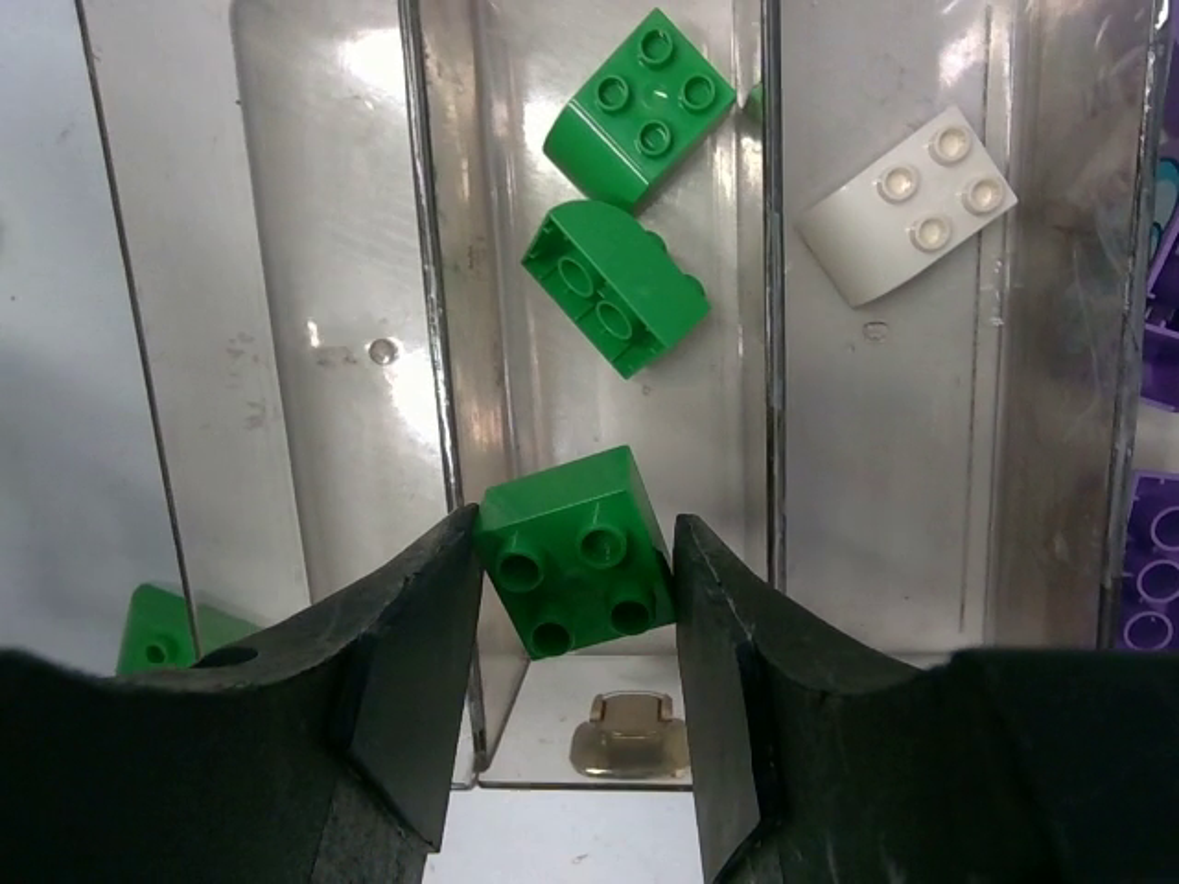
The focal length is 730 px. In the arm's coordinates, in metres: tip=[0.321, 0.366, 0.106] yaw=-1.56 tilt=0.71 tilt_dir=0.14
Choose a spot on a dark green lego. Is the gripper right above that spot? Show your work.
Dark green lego: pixel (571, 547)
Where the gripper would land: (578, 527)
Gap right in the picture: about 0.001 m
Gap up in the picture: about 0.001 m
Picture right, in the arm's axes = (cos(yaw), sin(yaw)) = (cos(-1.56), sin(-1.56)) = (0.011, -1.000)
Picture up, in the arm's axes = (-sin(yaw), cos(yaw)) = (1.000, 0.011)
Move = gap right * picture right + gap up * picture up = 0.001 * (0.011, -1.000) + 0.001 * (1.000, 0.011) = (0.001, -0.001) m
Target = tip + move = (0.321, 0.366) + (0.001, -0.001) = (0.322, 0.365) m
Length of the move = sqrt(0.001^2 + (-0.001)^2) = 0.001 m
Lined up (within 0.02 m)? 0.001 < 0.02, so yes
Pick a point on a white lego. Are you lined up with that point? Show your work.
White lego: pixel (934, 188)
Where the gripper would land: (578, 527)
Gap right in the picture: about 0.086 m
Gap up in the picture: about 0.077 m
Picture right, in the arm's axes = (cos(yaw), sin(yaw)) = (cos(-1.56), sin(-1.56)) = (0.011, -1.000)
Picture up, in the arm's axes = (-sin(yaw), cos(yaw)) = (1.000, 0.011)
Move = gap right * picture right + gap up * picture up = 0.086 * (0.011, -1.000) + 0.077 * (1.000, 0.011) = (0.078, -0.085) m
Target = tip + move = (0.321, 0.366) + (0.078, -0.085) = (0.399, 0.281) m
Length of the move = sqrt(0.078^2 + (-0.085)^2) = 0.115 m
Lined up (within 0.02 m)? 0.115 >= 0.02, so no
